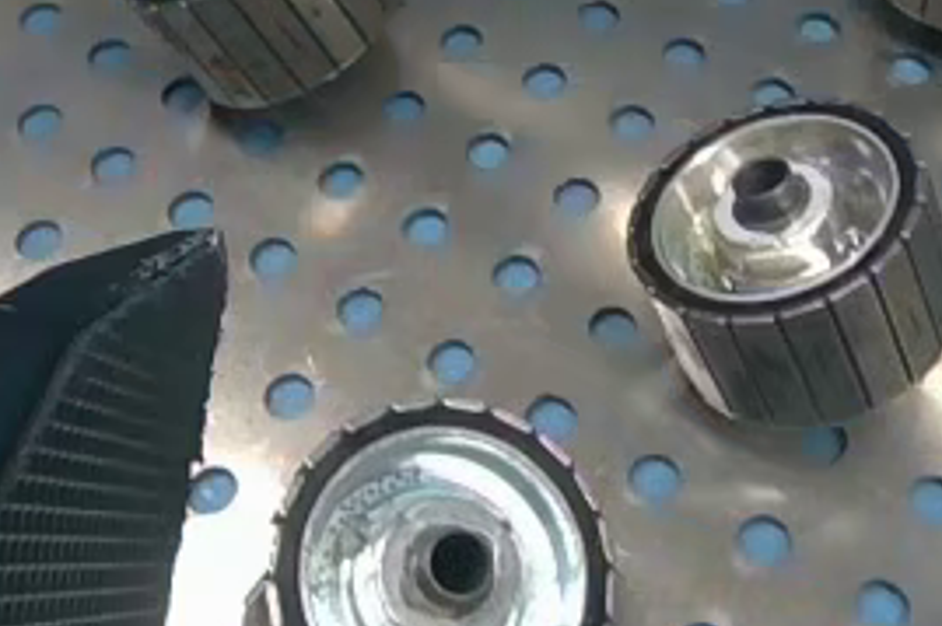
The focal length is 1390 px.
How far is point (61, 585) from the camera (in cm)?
7.1
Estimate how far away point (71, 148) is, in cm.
21.9
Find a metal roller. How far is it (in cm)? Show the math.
Location: (786, 239)
Edges: (731, 119), (869, 406)
Apparent size = √((869 - 731)² + (406 - 119)²) = 318 px
Actual size ≈ 4.2 cm
Depth = focal length · actual size / apparent size = 1390 · 4.2 / 318 = 18.4 cm
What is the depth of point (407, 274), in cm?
20.4
